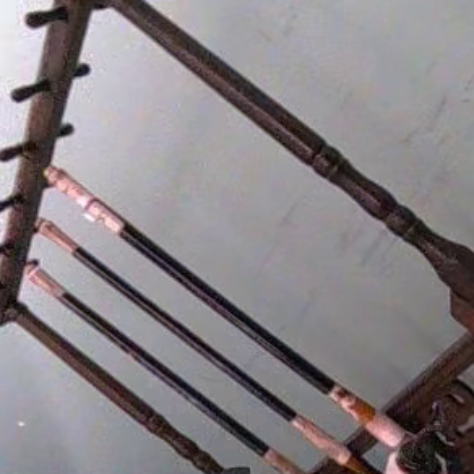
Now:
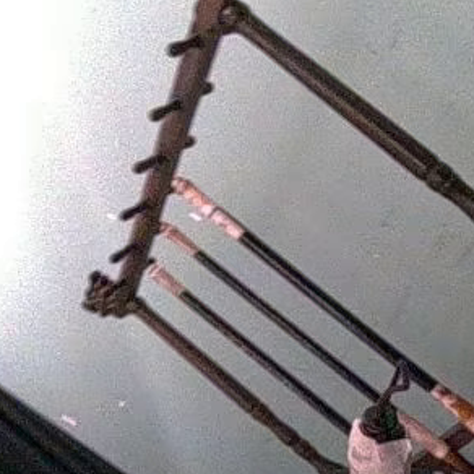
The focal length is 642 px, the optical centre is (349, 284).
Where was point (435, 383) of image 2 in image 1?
[333, 385]
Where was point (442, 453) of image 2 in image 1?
[344, 459]
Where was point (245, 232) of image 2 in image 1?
[125, 226]
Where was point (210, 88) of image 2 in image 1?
[85, 69]
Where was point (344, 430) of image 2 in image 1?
[247, 442]
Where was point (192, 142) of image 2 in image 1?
[69, 129]
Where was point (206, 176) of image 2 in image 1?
[92, 168]
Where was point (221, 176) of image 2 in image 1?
[109, 169]
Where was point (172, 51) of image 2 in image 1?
[30, 21]
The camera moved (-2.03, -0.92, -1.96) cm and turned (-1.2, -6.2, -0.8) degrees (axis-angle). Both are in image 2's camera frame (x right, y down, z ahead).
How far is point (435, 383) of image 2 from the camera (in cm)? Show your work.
Same point in image 1: (333, 385)
Lens distortion: small
With the camera's turn undone = (333, 385) rotated by (1.2, 6.2, 0.8) degrees = (401, 372)
Shift in x = 401 - 435 = -34 px
Pixels from centre = 401 - 349 = 52 px
Depth = (focal length · move right - pixels from centre · move ahead) / shift = (642 · (-2.03) - 52 · (-1.96)) / (-34) = (-1303.26 - (-101.92)) / (-34) = -1201.34 / (-34) = 35.3 cm
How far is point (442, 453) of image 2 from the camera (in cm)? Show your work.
Same point in image 1: (344, 459)
Lens distortion: small
With the camera's turn undone = (344, 459) rotated by (1.2, 6.2, 0.8) degrees = (411, 446)
Shift in x = 411 - 442 = -31 px
Pixels from centre = 411 - 349 = 62 px
Depth = (focal length · move right - pixels from centre · move ahead) / shift = (642 · (-2.03) - 62 · (-1.96)) / (-31) = (-1303.26 - (-121.52)) / (-31) = -1181.74 / (-31) = 38.1 cm
